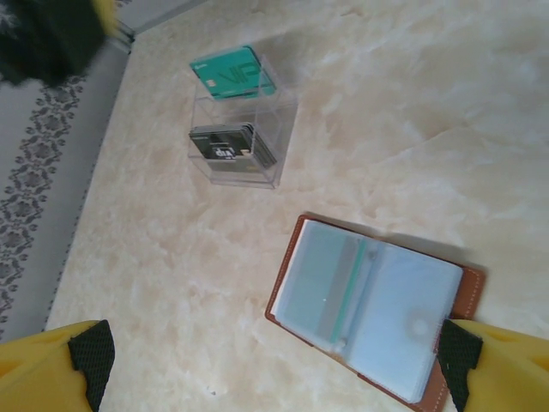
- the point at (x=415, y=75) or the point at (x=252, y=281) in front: The point at (x=415, y=75).
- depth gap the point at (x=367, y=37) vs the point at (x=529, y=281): 12.3 cm.
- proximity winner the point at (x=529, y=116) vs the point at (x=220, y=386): The point at (x=529, y=116).
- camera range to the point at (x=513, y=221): 22.2 cm.
